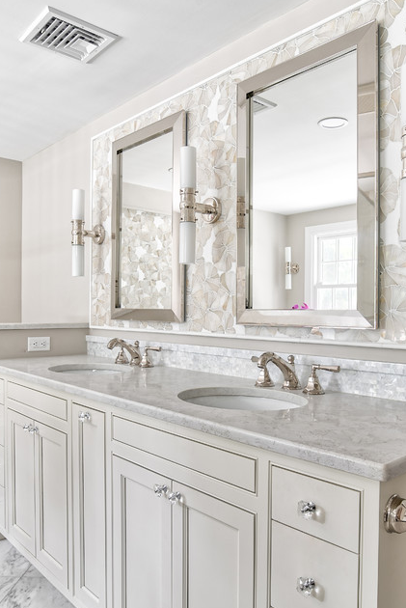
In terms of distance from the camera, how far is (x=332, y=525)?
2.98 feet

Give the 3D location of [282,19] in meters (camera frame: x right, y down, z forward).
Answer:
(0.28, -1.00, 1.81)

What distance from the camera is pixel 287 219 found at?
1.76 metres

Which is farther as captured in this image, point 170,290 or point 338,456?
point 170,290

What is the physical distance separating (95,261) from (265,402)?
1511 mm

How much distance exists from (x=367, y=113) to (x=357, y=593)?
1.27m

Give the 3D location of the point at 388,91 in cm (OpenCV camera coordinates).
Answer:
(54, -62, 148)

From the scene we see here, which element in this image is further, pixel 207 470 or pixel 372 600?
pixel 207 470

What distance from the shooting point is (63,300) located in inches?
125

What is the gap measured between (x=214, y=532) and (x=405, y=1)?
1529 millimetres

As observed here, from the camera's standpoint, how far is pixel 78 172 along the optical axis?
3.06m

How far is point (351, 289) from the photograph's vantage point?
154 cm

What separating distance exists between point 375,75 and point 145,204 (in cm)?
128

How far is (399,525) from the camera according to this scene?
85cm

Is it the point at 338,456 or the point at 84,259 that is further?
the point at 84,259

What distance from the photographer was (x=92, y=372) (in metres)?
2.50

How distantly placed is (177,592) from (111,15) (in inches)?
74.8

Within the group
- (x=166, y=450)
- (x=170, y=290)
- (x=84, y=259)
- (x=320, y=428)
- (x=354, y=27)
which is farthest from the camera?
(x=84, y=259)

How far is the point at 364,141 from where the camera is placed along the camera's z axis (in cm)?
151

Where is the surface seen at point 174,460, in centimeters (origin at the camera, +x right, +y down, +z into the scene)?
(-7, 40, 129)

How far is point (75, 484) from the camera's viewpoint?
5.68 feet

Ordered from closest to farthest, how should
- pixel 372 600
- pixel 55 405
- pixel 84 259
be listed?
pixel 372 600, pixel 55 405, pixel 84 259

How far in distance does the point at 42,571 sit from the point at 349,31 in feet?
7.25
